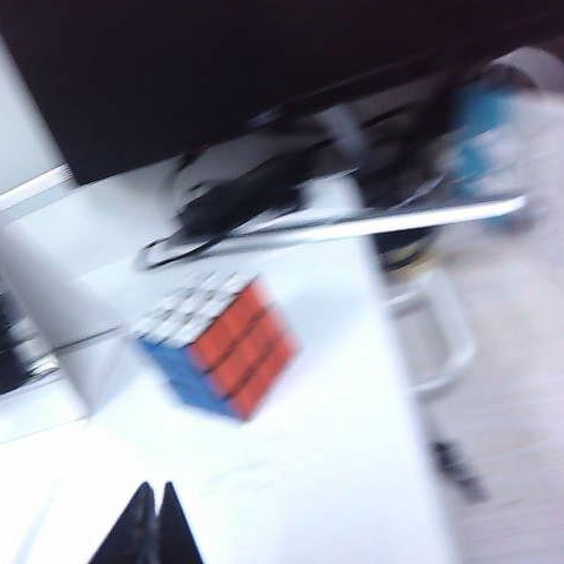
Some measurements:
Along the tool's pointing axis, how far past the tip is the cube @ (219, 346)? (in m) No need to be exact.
Estimated 0.15 meters.
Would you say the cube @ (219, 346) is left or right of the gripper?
I'm going with right.
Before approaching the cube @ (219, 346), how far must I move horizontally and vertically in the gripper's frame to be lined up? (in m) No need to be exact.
Go 0.01 meters to the right and 0.08 meters down.
